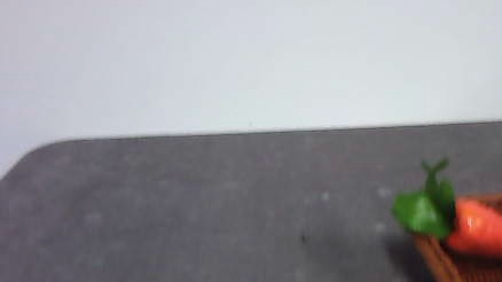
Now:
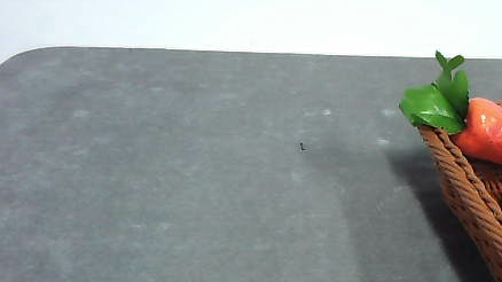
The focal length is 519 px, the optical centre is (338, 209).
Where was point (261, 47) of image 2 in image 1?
[260, 127]
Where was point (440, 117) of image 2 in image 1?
[429, 223]
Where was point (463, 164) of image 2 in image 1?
[452, 275]
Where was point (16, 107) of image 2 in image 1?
[33, 214]
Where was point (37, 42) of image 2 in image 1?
[48, 138]
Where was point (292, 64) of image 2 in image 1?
[290, 143]
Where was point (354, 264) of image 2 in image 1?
out of view
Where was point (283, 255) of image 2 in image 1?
out of view
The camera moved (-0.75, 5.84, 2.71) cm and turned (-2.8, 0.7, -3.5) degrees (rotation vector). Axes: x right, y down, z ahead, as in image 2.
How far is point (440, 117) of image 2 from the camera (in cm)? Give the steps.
In image 1: (429, 223)
Lens distortion: small
Without the rotation = (429, 223) rotated by (2.8, -0.7, 3.5) degrees = (422, 203)
Disparity in y = 203 - 117 = 86 px
Pixels from centre = 203 - 209 = -6 px
Depth = (focal length · move down - pixels from centre · move ahead) / disparity = (519 · 5.84 - (-6) · 2.71) / 86 = (3030.96 - (-16.26)) / 86 = 3047.22 / 86 = 35.4 cm
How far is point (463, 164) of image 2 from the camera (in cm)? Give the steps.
In image 1: (452, 275)
Lens distortion: small
Without the rotation = (452, 275) rotated by (2.8, -0.7, 3.5) degrees = (441, 256)
Disparity in y = 256 - 164 = 92 px
Pixels from centre = 256 - 209 = 47 px
Depth = (focal length · move down - pixels from centre · move ahead) / disparity = (519 · 5.84 - 47 · 2.71) / 92 = (3030.96 - 127.37) / 92 = 2903.59 / 92 = 31.6 cm
